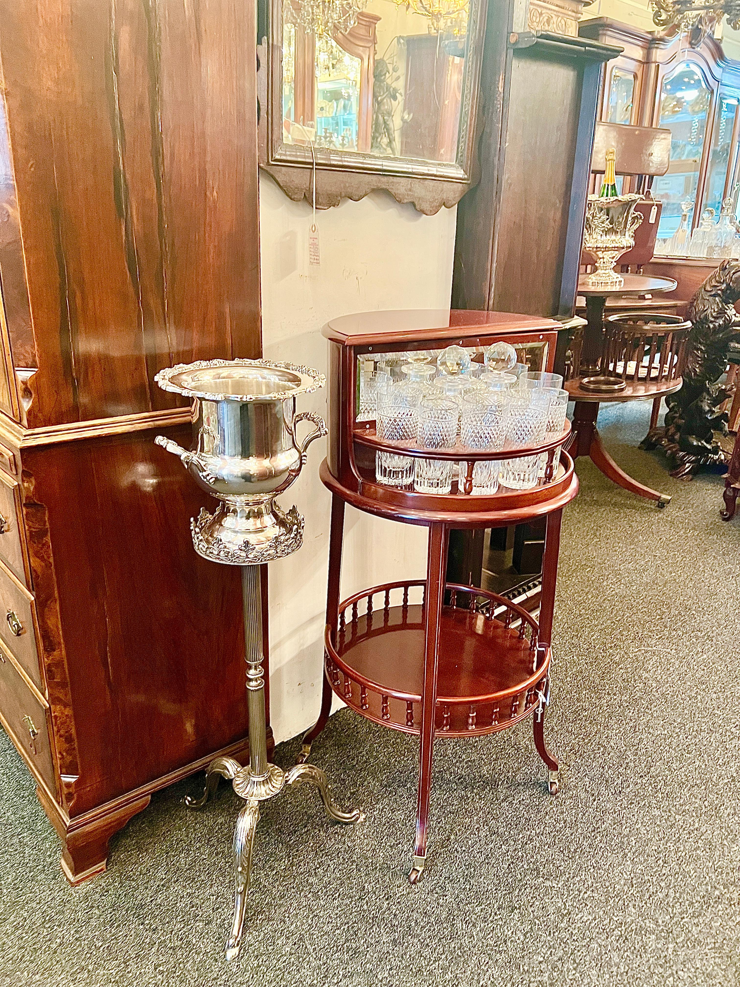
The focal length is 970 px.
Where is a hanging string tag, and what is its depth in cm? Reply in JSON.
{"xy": [314, 227], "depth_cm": 153.1}
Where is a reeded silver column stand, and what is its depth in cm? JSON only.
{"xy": [249, 538], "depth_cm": 131.0}
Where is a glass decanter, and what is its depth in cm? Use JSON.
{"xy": [681, 233], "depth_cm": 428.6}
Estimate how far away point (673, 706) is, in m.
1.923
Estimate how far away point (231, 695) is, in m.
1.607
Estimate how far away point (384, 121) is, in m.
1.598
